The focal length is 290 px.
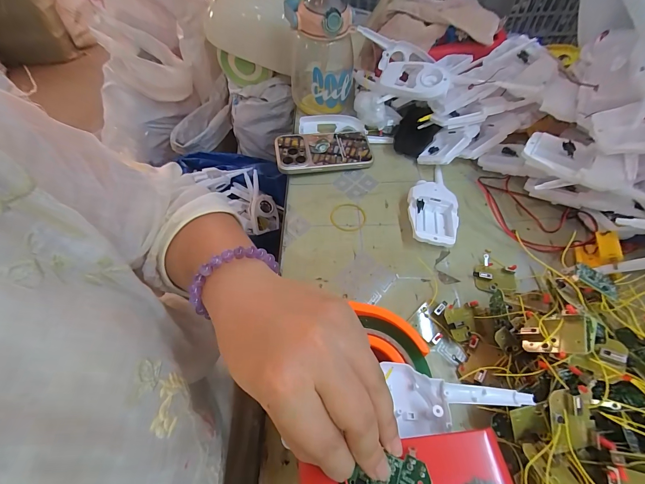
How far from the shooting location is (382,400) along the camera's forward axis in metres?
0.152

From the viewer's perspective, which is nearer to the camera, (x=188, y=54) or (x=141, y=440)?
(x=141, y=440)

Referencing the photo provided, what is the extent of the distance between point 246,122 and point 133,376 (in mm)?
679

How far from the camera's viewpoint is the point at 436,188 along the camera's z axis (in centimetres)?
39.1

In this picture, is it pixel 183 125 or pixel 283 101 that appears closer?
pixel 283 101

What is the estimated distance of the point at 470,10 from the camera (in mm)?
462

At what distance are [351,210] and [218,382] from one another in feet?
0.875

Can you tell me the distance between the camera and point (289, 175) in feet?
1.447

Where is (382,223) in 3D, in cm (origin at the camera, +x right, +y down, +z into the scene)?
(8.0, -2.5, 39.1)

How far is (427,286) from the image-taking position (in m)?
0.335

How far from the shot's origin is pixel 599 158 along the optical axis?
320 millimetres

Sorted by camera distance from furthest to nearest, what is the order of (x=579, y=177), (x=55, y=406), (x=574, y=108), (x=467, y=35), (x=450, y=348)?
(x=467, y=35) → (x=574, y=108) → (x=579, y=177) → (x=450, y=348) → (x=55, y=406)

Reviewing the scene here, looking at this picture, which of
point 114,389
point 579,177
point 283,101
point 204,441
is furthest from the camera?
point 283,101

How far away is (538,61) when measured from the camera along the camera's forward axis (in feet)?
1.347

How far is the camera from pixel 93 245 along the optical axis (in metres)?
0.197

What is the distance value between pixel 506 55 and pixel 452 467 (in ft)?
1.753

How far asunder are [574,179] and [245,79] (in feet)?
2.254

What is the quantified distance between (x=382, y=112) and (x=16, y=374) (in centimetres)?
49.8

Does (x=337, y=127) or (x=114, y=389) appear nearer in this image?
(x=114, y=389)

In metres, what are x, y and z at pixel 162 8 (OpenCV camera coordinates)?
(-0.611, -0.889, 1.113)

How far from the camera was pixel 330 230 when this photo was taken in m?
0.389

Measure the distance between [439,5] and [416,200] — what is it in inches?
13.54

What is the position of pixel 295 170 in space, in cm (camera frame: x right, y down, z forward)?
(-4.0, -10.6, 43.5)
